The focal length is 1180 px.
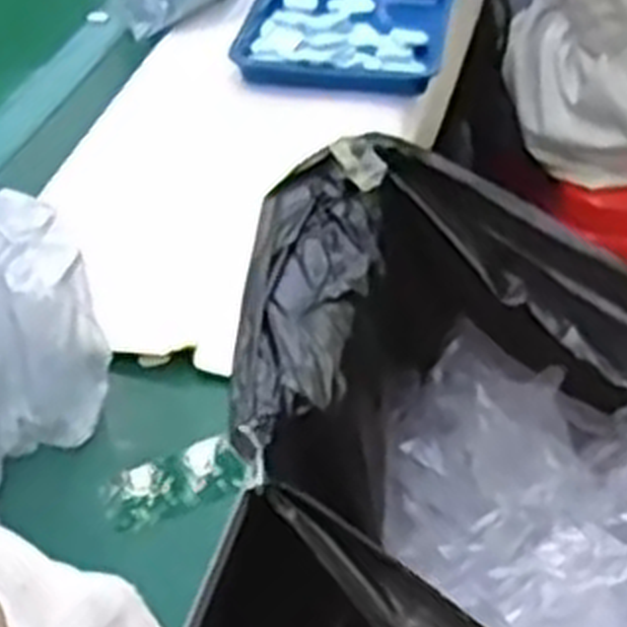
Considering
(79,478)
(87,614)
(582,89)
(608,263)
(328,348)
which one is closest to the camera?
(87,614)

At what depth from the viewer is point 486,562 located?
76.4cm

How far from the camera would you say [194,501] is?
1.922 feet

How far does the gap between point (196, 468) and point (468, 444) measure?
295mm

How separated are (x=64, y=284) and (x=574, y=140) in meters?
0.884

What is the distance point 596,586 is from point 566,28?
0.759 m

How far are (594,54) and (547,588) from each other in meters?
0.748

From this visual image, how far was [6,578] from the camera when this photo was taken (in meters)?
0.423

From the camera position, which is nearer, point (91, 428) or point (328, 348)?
point (91, 428)

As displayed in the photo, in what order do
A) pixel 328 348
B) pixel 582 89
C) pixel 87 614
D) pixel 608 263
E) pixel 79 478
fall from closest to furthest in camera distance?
1. pixel 87 614
2. pixel 79 478
3. pixel 328 348
4. pixel 608 263
5. pixel 582 89

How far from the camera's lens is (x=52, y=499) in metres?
0.580

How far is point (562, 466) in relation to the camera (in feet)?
2.754

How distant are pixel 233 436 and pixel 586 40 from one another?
83.2cm

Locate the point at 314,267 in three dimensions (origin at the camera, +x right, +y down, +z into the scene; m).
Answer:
(0.000, -0.028, 0.744)

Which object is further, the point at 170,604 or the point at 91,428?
the point at 91,428

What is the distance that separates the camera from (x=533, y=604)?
710mm

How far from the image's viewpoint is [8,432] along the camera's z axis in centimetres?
59.8

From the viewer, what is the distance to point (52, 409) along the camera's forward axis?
60.5 centimetres

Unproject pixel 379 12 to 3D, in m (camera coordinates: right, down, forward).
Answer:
(0.056, -0.256, 1.049)

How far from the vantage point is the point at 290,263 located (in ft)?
2.430

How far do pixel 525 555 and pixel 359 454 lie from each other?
0.156 m

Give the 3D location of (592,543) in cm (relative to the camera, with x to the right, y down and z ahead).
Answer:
(17.8, 14.7, 74.6)

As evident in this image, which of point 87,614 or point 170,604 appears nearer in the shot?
point 87,614
